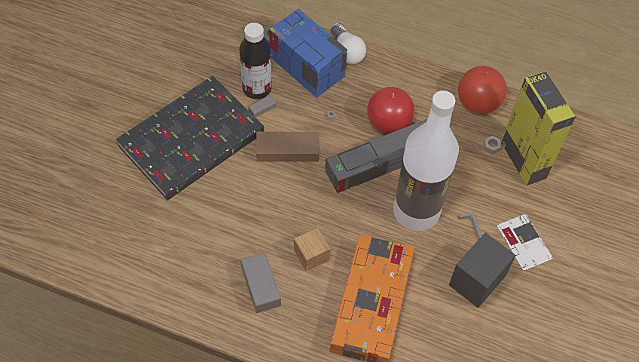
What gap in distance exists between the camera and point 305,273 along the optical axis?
1.393m

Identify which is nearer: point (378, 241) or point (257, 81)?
point (378, 241)

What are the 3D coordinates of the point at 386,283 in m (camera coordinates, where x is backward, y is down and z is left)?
(-1.348, 0.152, -0.100)

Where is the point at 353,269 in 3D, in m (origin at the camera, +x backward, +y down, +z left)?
(-1.358, 0.133, -0.051)

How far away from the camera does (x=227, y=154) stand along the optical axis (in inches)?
58.46

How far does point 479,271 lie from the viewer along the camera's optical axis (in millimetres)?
1320

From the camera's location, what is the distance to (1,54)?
159.2cm

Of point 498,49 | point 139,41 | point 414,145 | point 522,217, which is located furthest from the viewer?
point 498,49

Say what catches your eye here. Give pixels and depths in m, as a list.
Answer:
- nut (494,142): 1.518 m

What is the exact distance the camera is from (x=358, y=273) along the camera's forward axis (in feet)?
4.445

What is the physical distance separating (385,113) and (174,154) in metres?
0.349

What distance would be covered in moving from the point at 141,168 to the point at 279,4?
1.415m

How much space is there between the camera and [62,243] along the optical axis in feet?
4.619

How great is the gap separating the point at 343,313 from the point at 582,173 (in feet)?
1.583

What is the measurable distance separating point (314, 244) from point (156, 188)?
0.931 ft

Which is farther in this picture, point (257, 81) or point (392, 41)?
point (392, 41)

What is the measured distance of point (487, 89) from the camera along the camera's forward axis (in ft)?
4.901

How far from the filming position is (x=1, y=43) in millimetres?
1604
